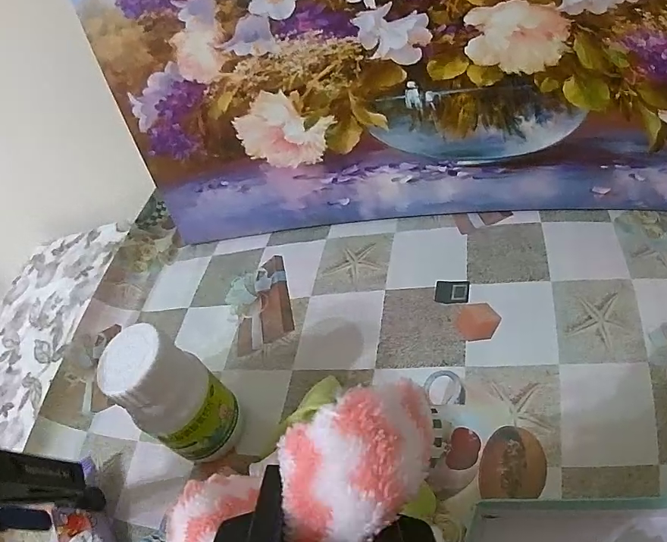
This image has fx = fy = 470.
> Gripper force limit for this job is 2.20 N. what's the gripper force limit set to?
2.20 N
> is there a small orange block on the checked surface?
Yes, a small orange block is sitting on the checked surface.
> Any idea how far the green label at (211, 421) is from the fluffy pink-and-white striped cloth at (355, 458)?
Approx. 21.7 centimeters.
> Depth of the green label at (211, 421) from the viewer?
Approx. 27.8 centimeters.
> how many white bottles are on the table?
One
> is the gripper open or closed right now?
Closed on the fluffy cloth
